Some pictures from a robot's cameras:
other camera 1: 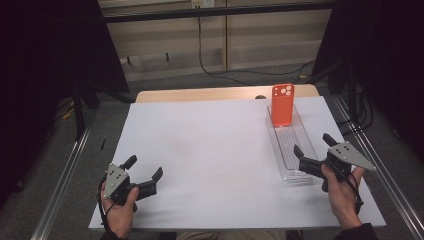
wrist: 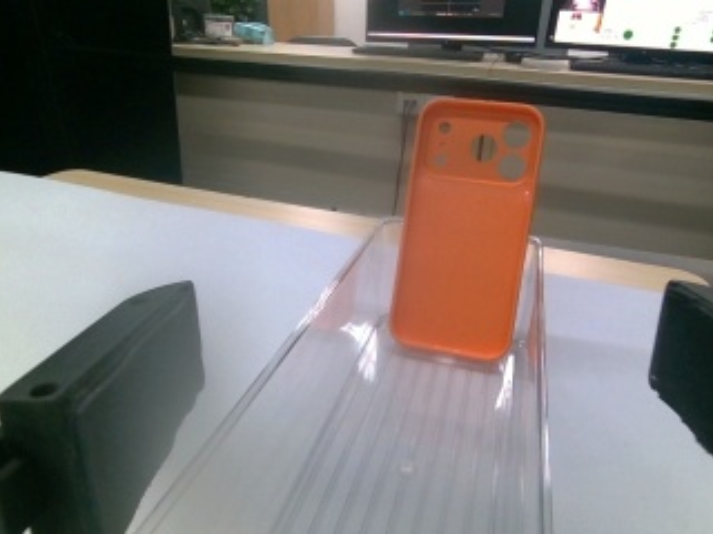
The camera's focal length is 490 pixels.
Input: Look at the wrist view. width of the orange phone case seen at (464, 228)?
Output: 75 millimeters
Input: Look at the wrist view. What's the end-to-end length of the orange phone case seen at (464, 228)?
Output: 154 millimeters
